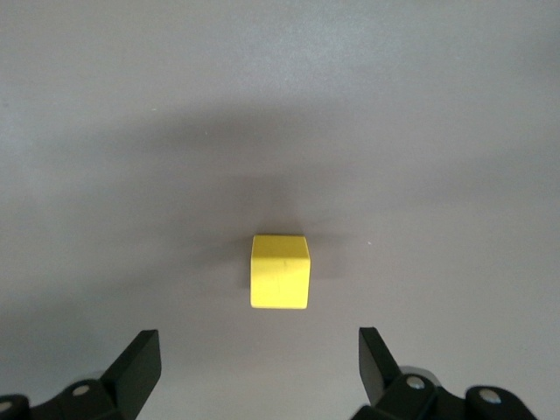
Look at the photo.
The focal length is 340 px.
Q: Going 190 mm along the direction the fingers point: short of the block still? (yes/no)
A: no
Q: Could you work out how far sideways the hand needs to shift to line up with the block? Tell me briefly.
A: 11 mm to the right, more or less.
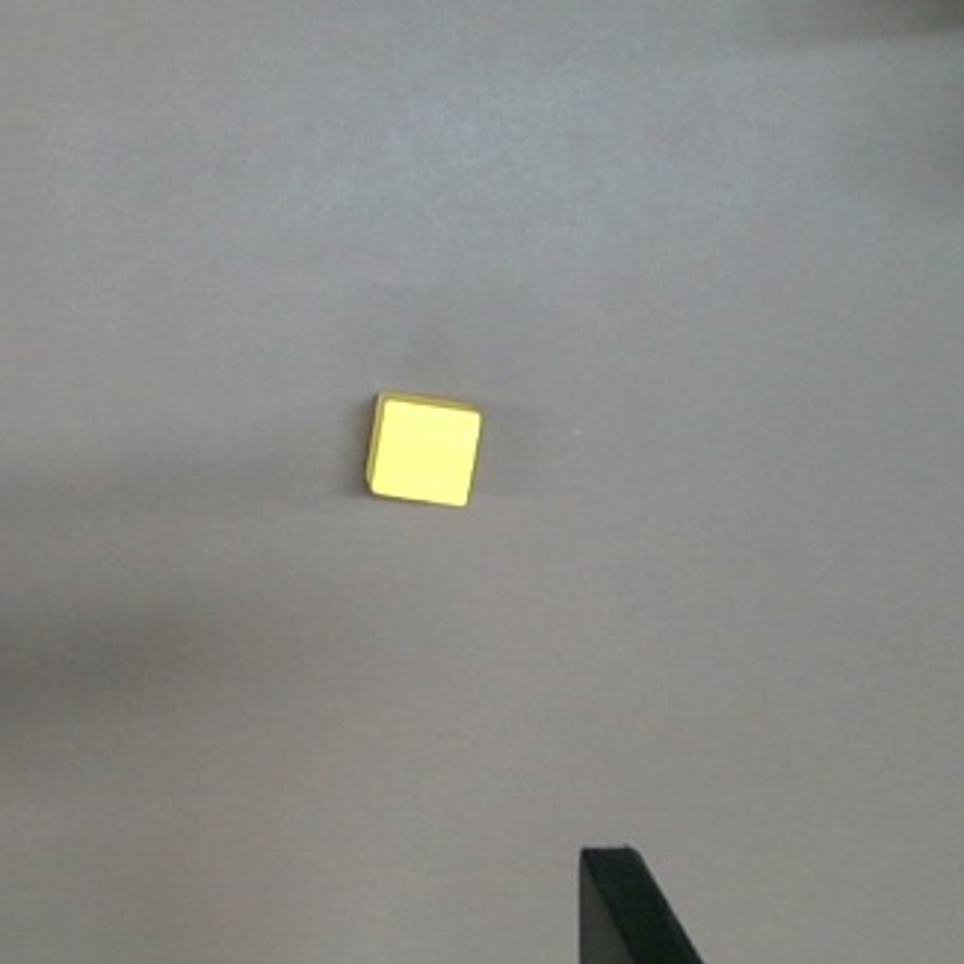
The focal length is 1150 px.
Q: Going 200 mm along the direction the fingers point: short of the yellow block still? (yes/no)
A: yes
Q: Could you work out how far sideways the hand needs to shift to line up with the yellow block? Tell me briefly.
A: 68 mm to the right, more or less.
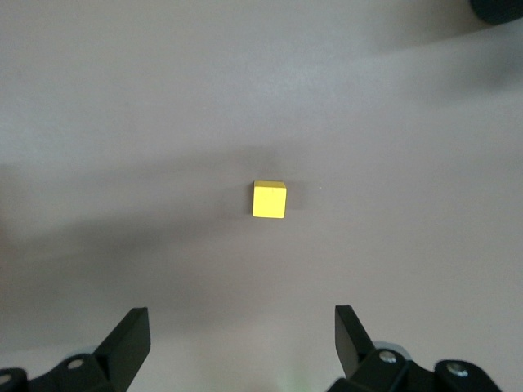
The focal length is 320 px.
Q: Going 250 mm along the direction the fingers point: short of the block still? (yes/no)
A: yes
Q: Could you work out how far sideways the hand needs to shift to line up with the block? Tell me briefly.
A: 22 mm to the right, more or less.
